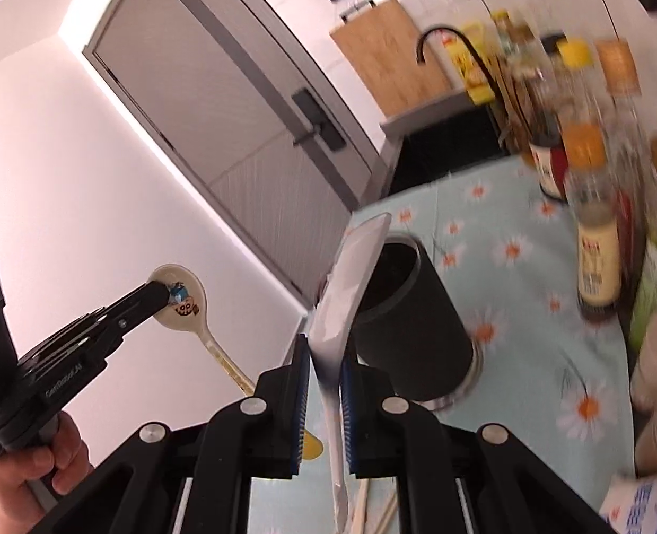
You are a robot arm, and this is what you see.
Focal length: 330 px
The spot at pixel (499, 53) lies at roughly 38.2 cm from the camera.
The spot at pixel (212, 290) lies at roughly 160.5 cm from the camera.
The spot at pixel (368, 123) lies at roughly 108.7 cm from the camera.
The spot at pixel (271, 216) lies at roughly 158.7 cm from the camera.
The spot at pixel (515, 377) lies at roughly 28.3 cm from the camera.
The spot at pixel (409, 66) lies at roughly 86.4 cm from the camera.
